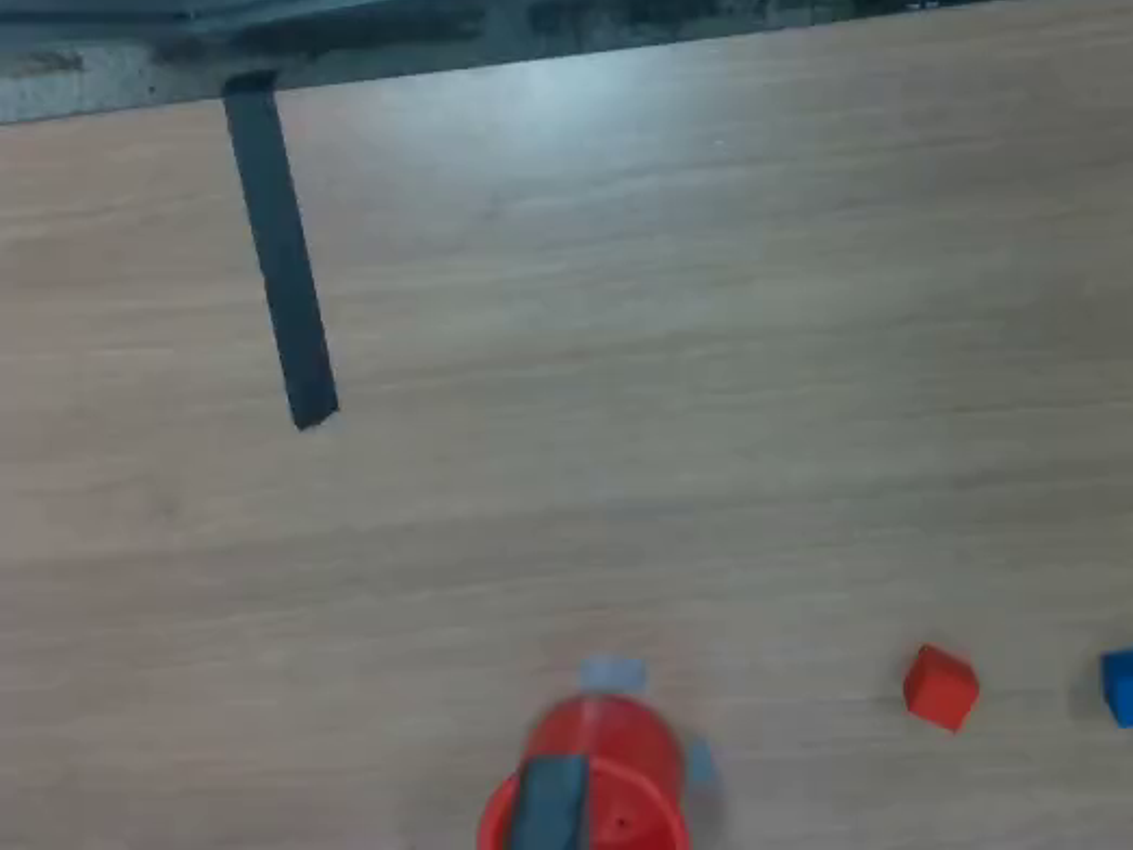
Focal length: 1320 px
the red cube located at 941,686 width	1.3 inches.
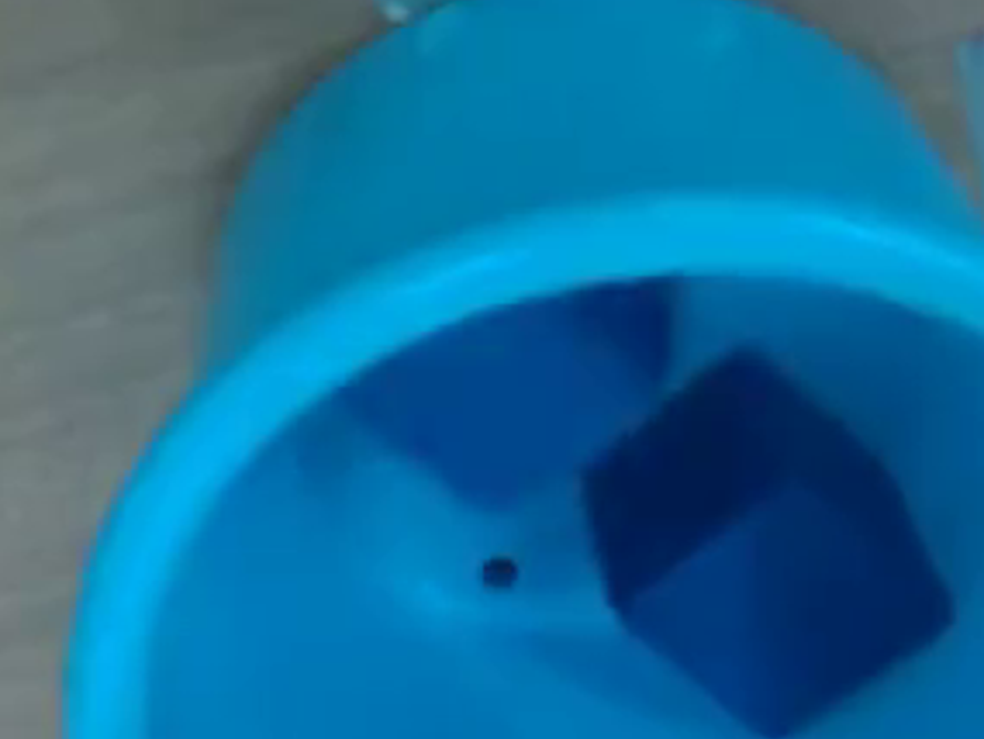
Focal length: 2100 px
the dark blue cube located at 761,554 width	1.3 inches.
